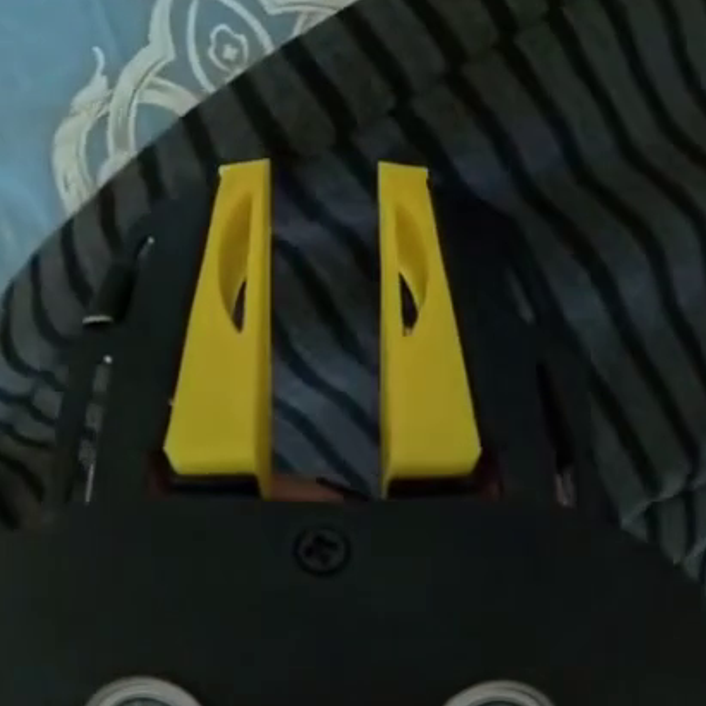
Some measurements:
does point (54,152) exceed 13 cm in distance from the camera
yes
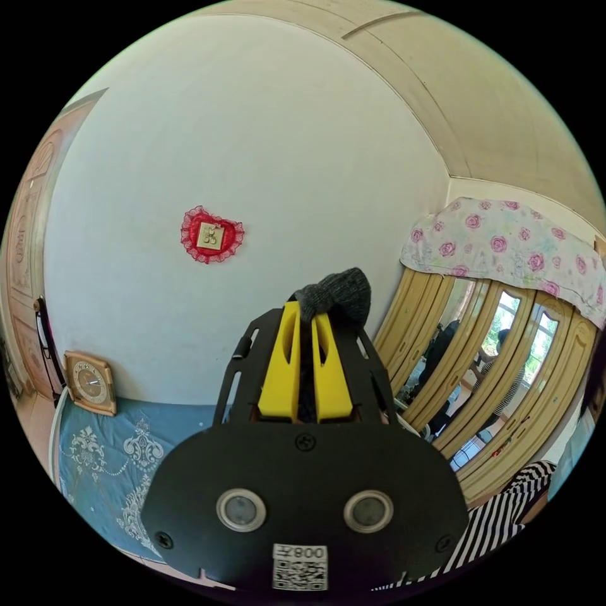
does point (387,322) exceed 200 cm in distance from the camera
no
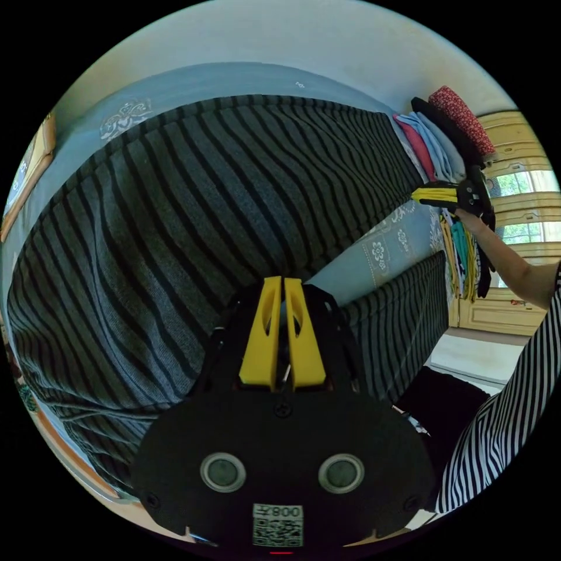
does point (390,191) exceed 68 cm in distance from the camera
no
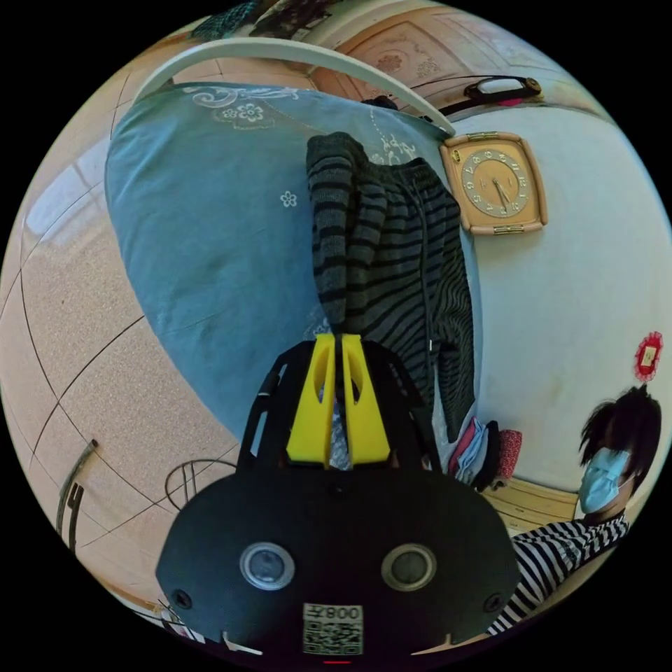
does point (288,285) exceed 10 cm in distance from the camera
yes
